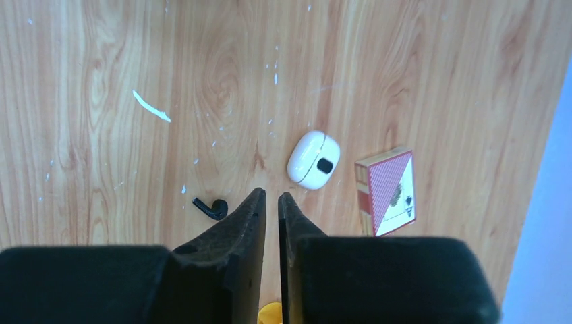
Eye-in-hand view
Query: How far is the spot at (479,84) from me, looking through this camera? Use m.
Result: It's about 0.374 meters away.
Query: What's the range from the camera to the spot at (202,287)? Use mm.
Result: Roughly 50 millimeters.
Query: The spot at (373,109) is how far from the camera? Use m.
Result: I'd estimate 0.310 meters.
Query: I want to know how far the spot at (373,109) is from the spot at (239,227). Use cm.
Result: roughly 25.5 centimeters
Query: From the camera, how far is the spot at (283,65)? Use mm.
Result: 259 millimeters or so.
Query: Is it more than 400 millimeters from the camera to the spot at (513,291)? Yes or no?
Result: yes
